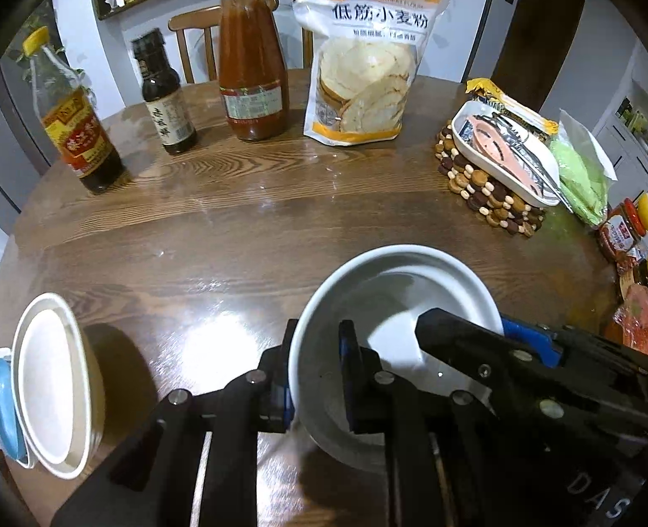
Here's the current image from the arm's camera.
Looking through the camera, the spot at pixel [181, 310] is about seventeen centimetres away.
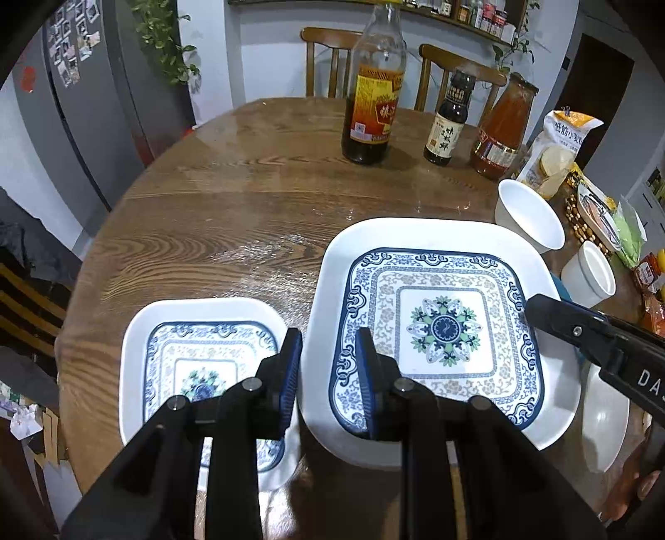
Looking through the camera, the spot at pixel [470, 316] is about thirteen centimetres away.
